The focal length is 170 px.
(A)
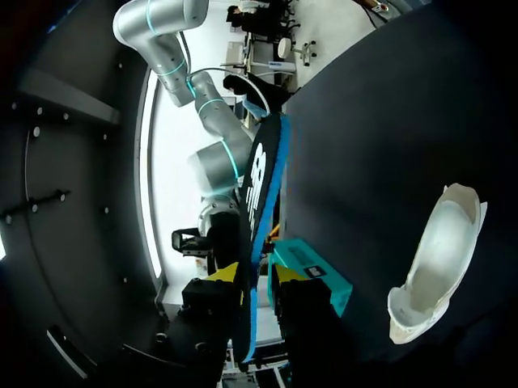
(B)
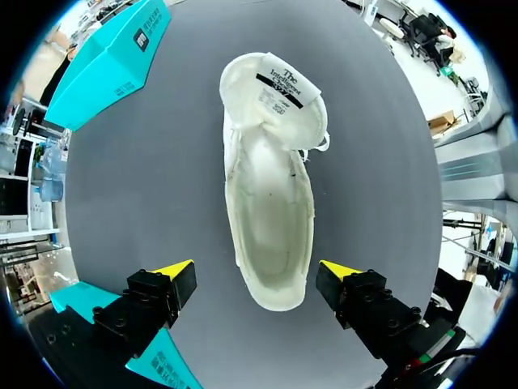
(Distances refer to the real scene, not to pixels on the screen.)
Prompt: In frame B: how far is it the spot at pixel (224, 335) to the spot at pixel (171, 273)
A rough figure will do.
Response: Somewhere around 25 centimetres.

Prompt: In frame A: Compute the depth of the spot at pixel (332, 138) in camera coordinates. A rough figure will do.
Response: 47 centimetres from the camera.

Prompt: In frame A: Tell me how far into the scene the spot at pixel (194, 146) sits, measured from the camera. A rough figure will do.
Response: About 284 centimetres.

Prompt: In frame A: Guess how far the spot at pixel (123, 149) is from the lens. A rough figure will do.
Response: About 231 centimetres.

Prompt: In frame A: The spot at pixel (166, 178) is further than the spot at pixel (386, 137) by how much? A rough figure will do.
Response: Estimated 259 centimetres.

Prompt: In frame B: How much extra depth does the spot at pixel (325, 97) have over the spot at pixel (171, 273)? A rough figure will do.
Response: It's 16 centimetres deeper.

